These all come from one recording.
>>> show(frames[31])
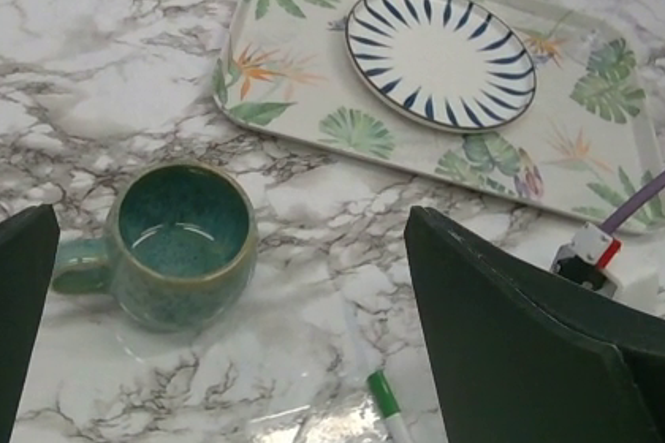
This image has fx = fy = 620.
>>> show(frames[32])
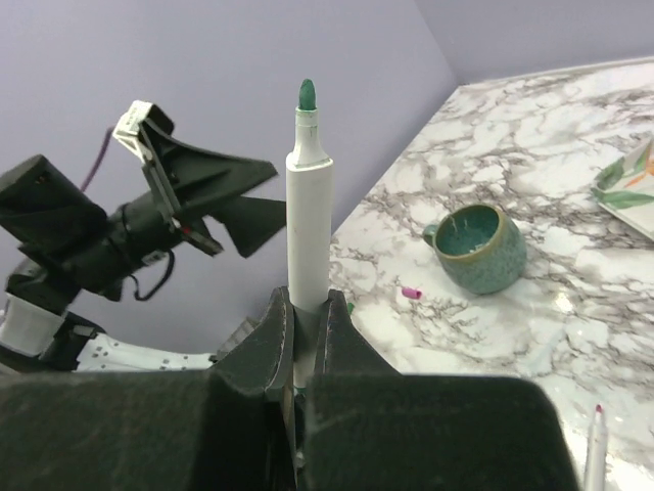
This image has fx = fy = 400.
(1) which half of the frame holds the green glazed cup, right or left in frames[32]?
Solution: Right.
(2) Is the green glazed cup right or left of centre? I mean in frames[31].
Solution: Left.
